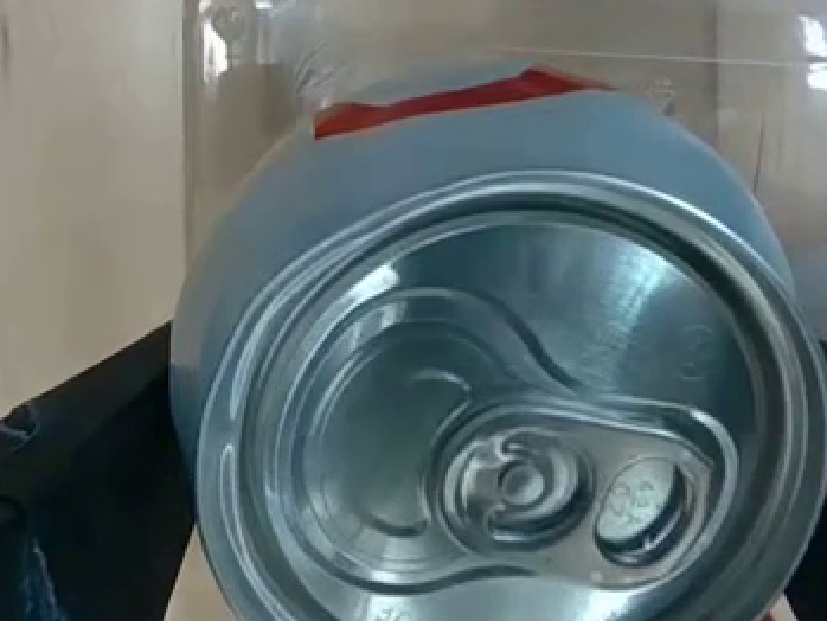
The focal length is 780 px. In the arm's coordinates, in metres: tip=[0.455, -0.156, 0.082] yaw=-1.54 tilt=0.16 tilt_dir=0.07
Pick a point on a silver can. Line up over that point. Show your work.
Silver can: at (498, 415)
Where the gripper would land: (478, 350)
Gap right in the image: about -0.001 m
Gap up in the image: about 0.005 m (as if seen from straight overhead; perspective puts the point's pixel below the landing spot)
Image right, in the arm's axes = (cos(yaw), sin(yaw)) = (cos(-1.54), sin(-1.54)) = (0.031, -1.000)
Image up, in the arm's axes = (-sin(yaw), cos(yaw)) = (1.000, 0.031)
Move = gap right * image right + gap up * image up = -0.001 * (0.031, -1.000) + 0.005 * (1.000, 0.031) = (0.005, 0.001) m
Target = tip + move = (0.455, -0.156) + (0.005, 0.001) = (0.460, -0.155) m
Length of the move = sqrt(0.005^2 + 0.001^2) = 0.005 m
Already lined up (within 0.02 m)? 0.005 < 0.02, so yes
